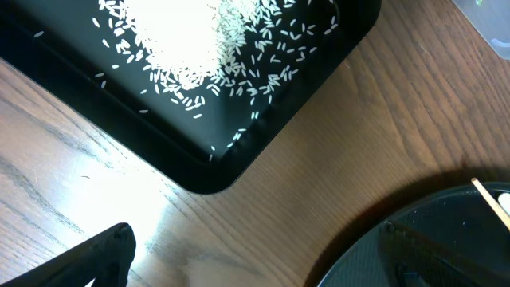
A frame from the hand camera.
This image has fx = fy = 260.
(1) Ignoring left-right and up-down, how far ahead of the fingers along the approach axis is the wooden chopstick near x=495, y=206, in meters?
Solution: 0.139
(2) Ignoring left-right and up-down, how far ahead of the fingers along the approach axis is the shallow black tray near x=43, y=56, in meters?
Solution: 0.109
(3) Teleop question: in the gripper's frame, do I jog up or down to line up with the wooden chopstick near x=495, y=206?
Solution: down
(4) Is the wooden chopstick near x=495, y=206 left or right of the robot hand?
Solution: right
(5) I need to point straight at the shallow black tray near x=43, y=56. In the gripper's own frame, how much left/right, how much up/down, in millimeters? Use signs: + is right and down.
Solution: -143, -49
